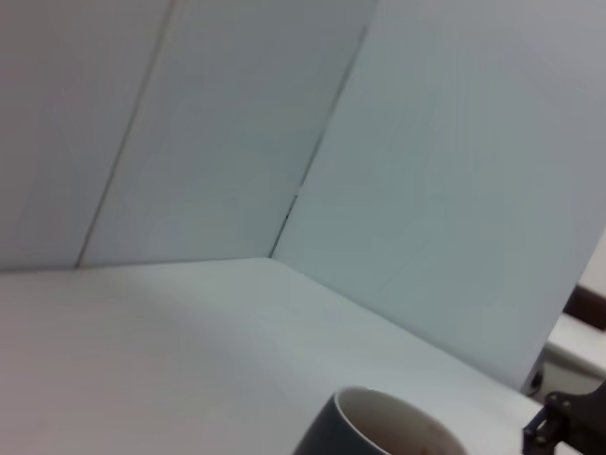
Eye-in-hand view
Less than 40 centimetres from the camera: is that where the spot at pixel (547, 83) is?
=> no
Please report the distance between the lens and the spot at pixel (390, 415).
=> 36.2 centimetres
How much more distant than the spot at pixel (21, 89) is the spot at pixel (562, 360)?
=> 106.0 centimetres
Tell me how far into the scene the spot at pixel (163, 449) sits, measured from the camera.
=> 38.3 centimetres
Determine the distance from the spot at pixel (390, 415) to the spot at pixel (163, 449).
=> 13.7 centimetres
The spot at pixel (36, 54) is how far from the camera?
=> 46.5 centimetres
